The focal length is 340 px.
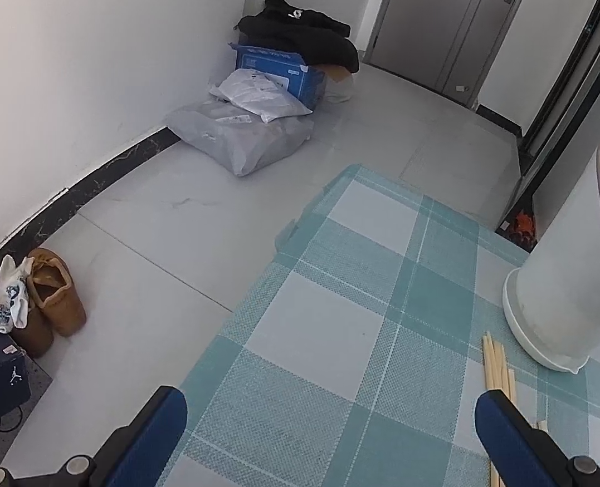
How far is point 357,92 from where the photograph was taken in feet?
5.83

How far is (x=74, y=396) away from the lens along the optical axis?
0.51m

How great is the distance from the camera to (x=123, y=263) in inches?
29.27

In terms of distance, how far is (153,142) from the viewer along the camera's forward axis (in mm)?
1020

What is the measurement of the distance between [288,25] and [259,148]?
0.47 meters

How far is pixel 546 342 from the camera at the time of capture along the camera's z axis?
214 mm

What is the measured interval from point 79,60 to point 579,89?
176.1 centimetres

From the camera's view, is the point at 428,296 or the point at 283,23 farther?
the point at 283,23

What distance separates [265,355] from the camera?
0.654 ft

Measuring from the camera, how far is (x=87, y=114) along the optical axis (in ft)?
2.43

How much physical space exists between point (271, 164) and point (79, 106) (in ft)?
2.07

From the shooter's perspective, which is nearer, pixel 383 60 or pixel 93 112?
pixel 93 112

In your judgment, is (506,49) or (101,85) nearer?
(101,85)

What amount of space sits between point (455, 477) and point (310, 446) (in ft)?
0.31

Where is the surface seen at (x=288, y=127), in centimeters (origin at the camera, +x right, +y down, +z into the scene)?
(-4.1, -38.8, 109.8)

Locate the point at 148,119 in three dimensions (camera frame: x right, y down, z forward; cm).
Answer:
(-47.6, -40.2, 96.2)

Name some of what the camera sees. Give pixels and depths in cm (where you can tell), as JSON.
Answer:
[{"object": "grey door", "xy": [463, 1]}, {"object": "teal-and-white checked cloth", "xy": [346, 363], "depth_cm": 20.6}, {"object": "dark baseboard", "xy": [67, 196], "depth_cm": 78.2}, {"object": "pale grey tiled floor", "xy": [195, 229], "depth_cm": 85.2}, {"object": "blue carton", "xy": [279, 68], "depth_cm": 115.4}]

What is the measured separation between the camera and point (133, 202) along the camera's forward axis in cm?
88.8
